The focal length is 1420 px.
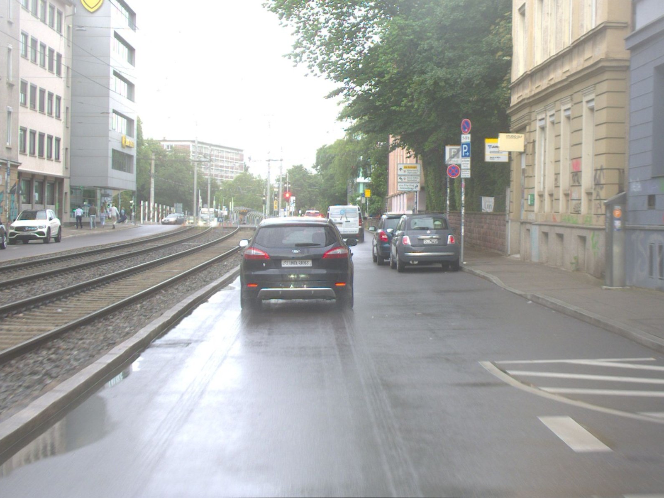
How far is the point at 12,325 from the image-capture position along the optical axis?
61.9ft

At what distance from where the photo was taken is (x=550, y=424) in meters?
10.5

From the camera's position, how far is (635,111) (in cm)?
2945

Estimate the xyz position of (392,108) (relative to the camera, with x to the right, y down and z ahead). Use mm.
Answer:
(2465, -5684, 58120)

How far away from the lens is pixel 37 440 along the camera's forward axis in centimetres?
1000

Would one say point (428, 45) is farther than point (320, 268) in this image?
Yes

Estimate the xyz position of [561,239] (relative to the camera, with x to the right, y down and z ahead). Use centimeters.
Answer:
(599, -26, 3710)

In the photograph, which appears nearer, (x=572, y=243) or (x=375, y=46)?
(x=572, y=243)

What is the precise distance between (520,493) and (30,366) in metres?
7.11

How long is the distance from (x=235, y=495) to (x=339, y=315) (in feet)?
43.8

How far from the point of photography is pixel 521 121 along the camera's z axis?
47403 mm

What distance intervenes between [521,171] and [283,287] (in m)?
26.5

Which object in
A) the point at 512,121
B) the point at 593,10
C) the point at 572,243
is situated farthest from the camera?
the point at 512,121

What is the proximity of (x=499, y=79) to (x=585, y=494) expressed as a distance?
38.0 metres

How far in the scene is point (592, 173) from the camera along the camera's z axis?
32183 mm

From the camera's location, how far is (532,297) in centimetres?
2523

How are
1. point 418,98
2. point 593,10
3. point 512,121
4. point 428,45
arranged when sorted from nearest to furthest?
point 593,10 → point 512,121 → point 418,98 → point 428,45

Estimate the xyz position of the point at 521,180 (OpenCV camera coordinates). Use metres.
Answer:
(6.35, -2.27, 47.59)

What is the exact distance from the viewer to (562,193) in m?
37.1

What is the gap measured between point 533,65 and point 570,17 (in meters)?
6.59

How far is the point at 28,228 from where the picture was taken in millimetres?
67259

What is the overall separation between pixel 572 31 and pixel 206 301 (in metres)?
15.5

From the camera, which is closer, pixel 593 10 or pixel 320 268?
pixel 320 268
